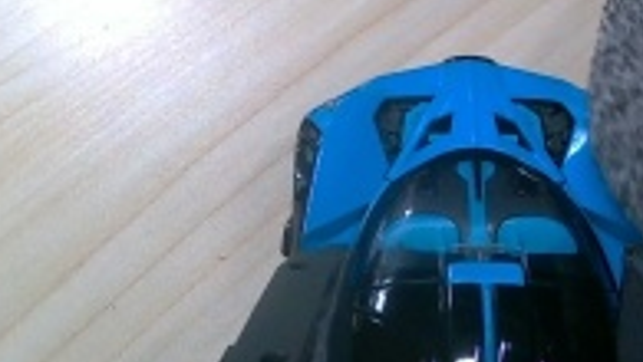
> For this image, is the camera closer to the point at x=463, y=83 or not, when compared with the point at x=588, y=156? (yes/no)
No.
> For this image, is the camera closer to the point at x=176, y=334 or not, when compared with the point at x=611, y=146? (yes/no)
No.
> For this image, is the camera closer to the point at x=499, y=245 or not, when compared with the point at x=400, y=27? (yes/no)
Yes.
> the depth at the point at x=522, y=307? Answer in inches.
3 in.
